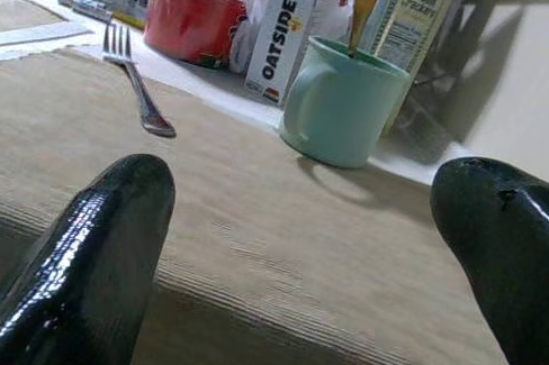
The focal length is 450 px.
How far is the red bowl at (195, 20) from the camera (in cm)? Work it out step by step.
True size ≈ 10.1 cm
Endpoints: (148, 4), (234, 33)
Size in the image = √((234 − 148)² + (33 − 4)²) = 91 px
Distance = focal length × true size ÷ size in the image = 450 × 10.1 ÷ 91 = 49.9 cm
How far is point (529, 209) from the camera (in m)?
0.072
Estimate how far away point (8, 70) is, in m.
0.288
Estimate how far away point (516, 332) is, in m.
0.075
